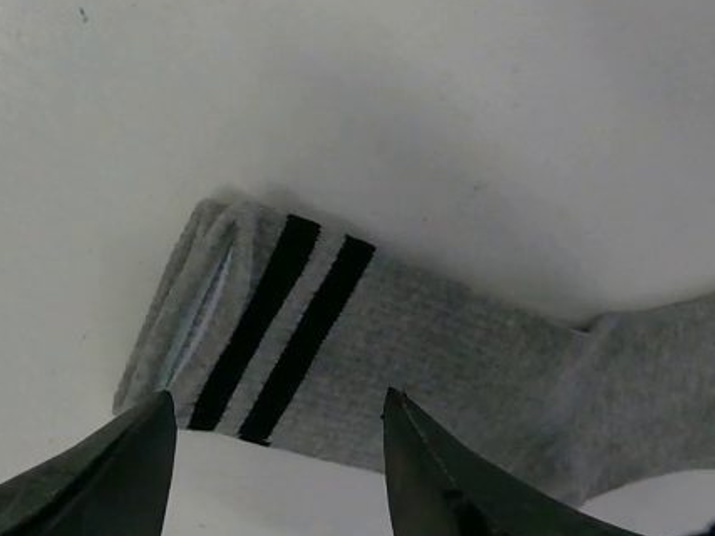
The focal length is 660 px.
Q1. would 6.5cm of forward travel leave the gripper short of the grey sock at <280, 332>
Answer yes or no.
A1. No.

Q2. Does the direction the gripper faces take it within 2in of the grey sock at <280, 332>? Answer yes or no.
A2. Yes.

